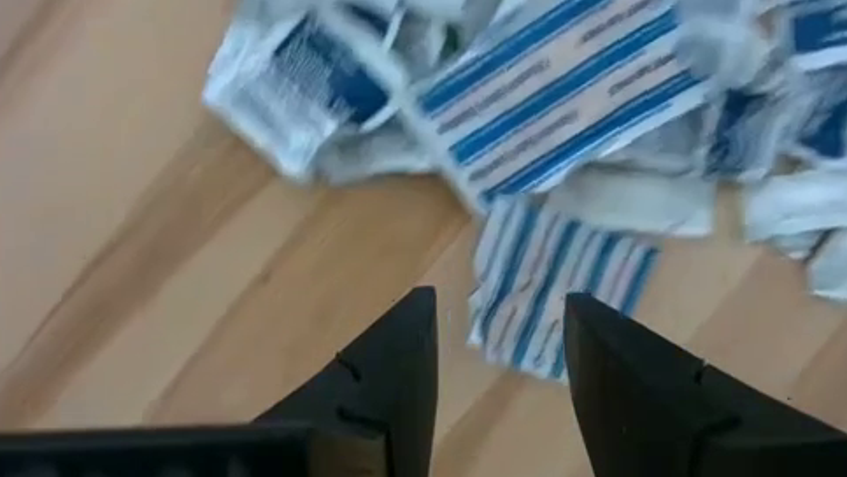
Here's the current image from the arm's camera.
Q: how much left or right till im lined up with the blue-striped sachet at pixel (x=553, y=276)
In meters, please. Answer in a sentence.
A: In the left-right direction, the blue-striped sachet at pixel (x=553, y=276) is displaced from the claw by 0.026 m to the right.
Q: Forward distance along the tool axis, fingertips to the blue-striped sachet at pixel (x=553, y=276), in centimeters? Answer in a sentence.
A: Looking down the gripper's axis, the fingertips are behind the blue-striped sachet at pixel (x=553, y=276) by 9.6 cm.
